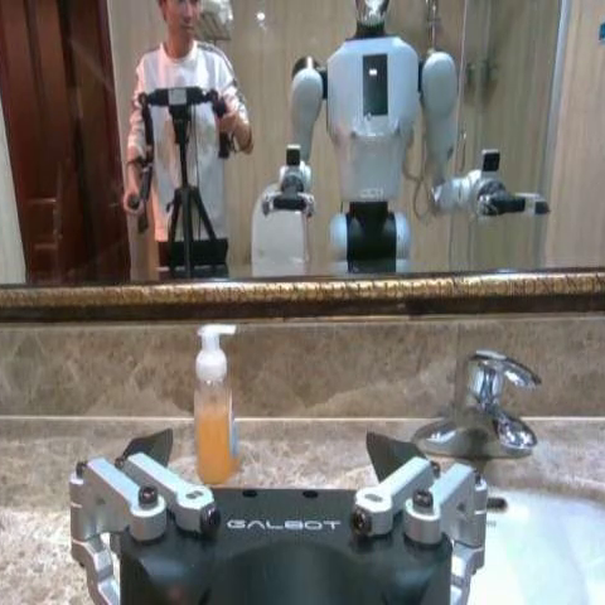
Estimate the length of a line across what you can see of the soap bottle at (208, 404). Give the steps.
Real size ≈ 4.7 cm
Endpoints: (194, 405), (230, 404)
Apparent size = √((230 - 194)² + (405 - 404)²) = 36 px
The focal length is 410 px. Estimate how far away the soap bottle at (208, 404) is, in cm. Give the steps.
Depth = focal length × real size / apparent size = 410 × 4.7 / 36 = 53.5 cm
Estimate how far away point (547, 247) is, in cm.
204.7
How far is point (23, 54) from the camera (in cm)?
172.5
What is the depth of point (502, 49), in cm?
236.9
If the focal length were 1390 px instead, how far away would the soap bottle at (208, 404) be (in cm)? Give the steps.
Depth = focal length × real size / apparent size = 1390 × 4.7 / 36 = 181.5 cm
